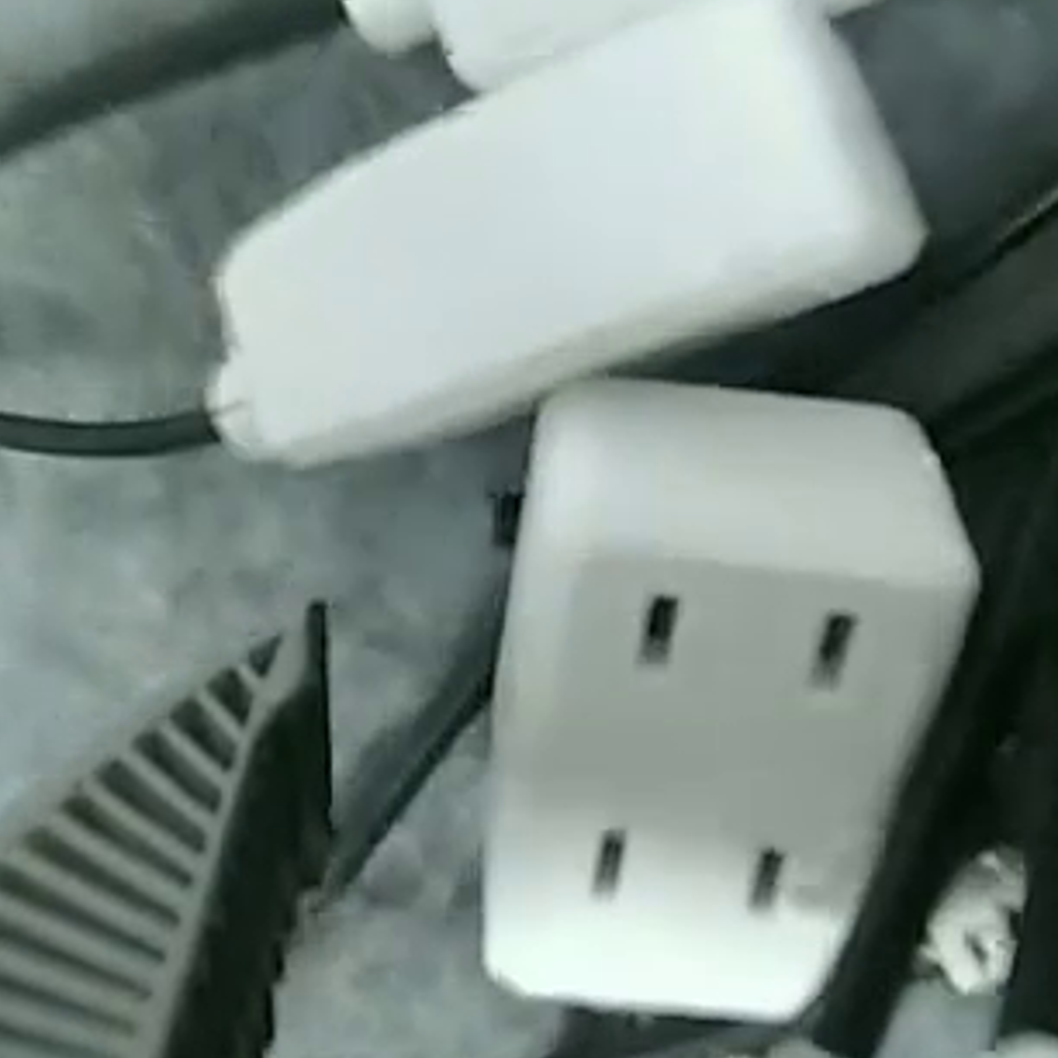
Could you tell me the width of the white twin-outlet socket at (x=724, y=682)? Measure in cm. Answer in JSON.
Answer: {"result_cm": 3.3}
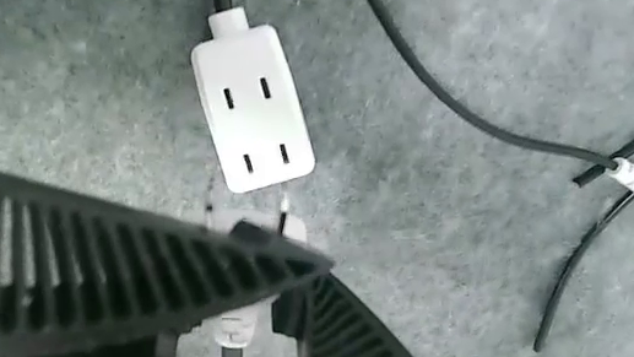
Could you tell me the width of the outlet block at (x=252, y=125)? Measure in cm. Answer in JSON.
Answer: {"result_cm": 2.9}
